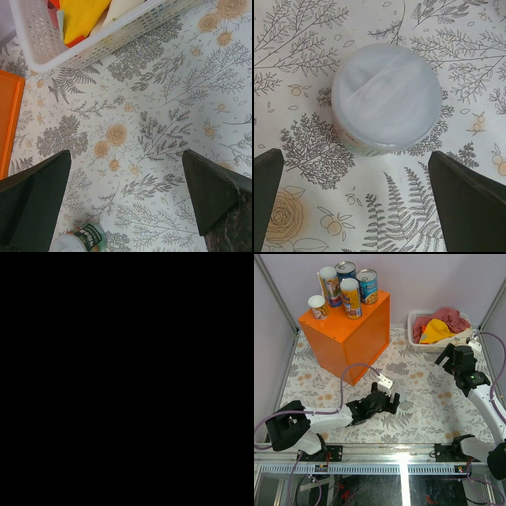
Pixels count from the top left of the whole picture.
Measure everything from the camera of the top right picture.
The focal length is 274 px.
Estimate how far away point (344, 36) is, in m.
0.245
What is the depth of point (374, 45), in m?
0.171
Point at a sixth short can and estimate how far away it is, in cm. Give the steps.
Pixel: (386, 102)
Endpoints: (332, 108), (440, 87)
Size in the image = √((440 - 332)² + (108 - 87)²) = 110 px
True size ≈ 6.8 cm
Depth = focal length · true size / size in the image = 274 · 6.8 / 110 = 16.9 cm
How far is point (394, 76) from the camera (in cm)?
16.6
